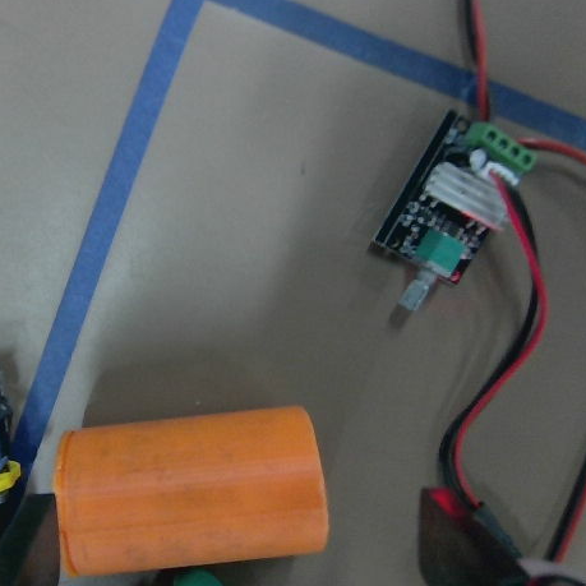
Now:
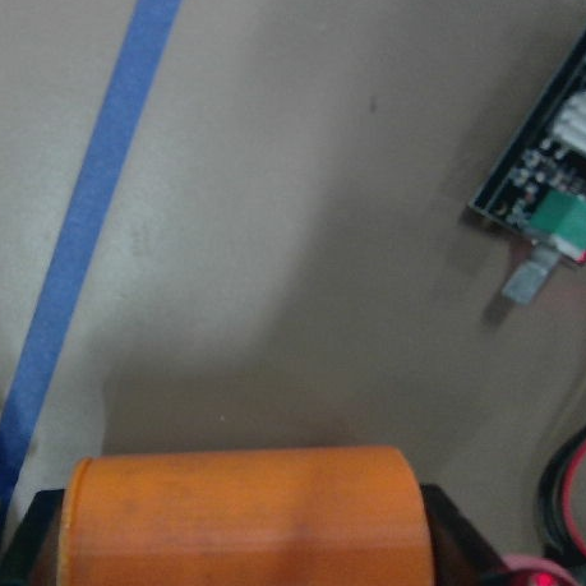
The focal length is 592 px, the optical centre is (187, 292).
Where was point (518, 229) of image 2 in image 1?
[408, 257]
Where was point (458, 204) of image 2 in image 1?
[367, 240]
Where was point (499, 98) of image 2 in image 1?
[391, 165]
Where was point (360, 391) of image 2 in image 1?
[301, 379]
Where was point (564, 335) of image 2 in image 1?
[448, 335]
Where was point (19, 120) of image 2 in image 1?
[47, 178]
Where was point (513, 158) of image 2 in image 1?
[401, 207]
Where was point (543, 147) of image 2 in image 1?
[421, 199]
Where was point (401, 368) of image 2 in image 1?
[330, 361]
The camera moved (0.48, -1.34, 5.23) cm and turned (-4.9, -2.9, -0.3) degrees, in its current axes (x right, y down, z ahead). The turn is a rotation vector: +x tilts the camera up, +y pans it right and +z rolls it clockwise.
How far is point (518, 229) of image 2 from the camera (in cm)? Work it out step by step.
Same point in image 1: (408, 257)
Lens distortion: small
With the camera's turn undone = (408, 257) rotated by (4.9, 2.9, 0.3) degrees = (445, 206)
Parallax in x = 445 - 518 = -73 px
Pixels from centre = 445 - 187 = 258 px
Depth = (focal length × move right - pixels from centre × move ahead) / parallax = (592 × 0.48 - 258 × 5.23) / (-73) = (284.16 - 1349.34) / (-73) = -1065.18 / (-73) = 14.6 cm
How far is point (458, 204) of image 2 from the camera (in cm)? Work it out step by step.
Same point in image 1: (367, 240)
Lens distortion: small
With the camera's turn undone = (367, 240) rotated by (4.9, 2.9, 0.3) degrees = (403, 188)
Parallax in x = 403 - 458 = -55 px
Pixels from centre = 403 - 187 = 216 px
Depth = (focal length × move right - pixels from centre × move ahead) / parallax = (592 × 0.48 - 216 × 5.23) / (-55) = (284.16 - 1129.68) / (-55) = -845.52 / (-55) = 15.4 cm
